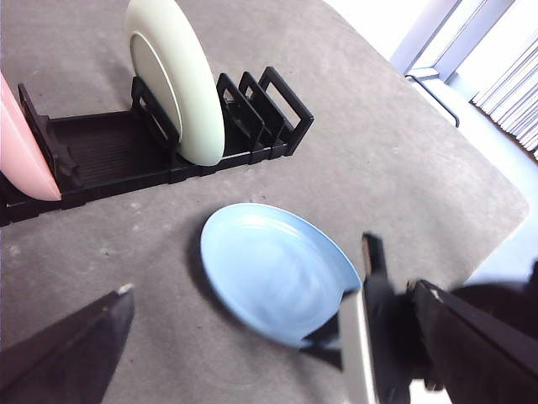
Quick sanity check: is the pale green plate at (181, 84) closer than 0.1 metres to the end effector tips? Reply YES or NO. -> NO.
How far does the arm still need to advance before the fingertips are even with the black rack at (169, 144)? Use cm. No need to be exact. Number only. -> 34
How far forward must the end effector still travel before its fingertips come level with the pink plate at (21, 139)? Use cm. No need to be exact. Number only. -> 17
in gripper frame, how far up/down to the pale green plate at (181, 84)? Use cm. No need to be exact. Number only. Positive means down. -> -5
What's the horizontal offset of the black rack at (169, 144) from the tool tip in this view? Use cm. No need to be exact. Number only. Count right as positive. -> -13
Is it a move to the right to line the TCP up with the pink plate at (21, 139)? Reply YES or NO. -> NO.
